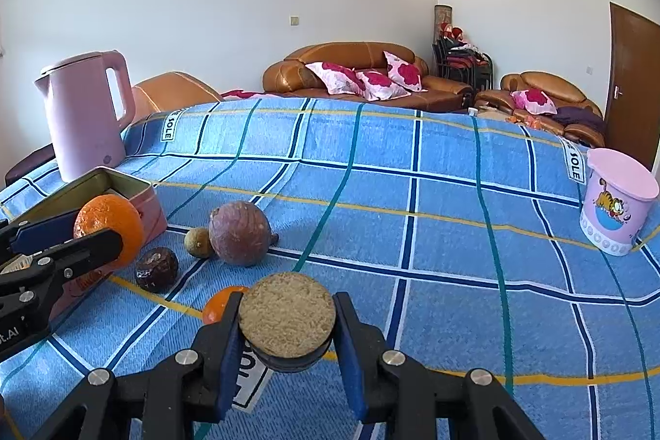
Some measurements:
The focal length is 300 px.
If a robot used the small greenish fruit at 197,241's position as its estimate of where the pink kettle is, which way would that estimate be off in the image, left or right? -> right
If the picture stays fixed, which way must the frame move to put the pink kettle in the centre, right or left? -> left
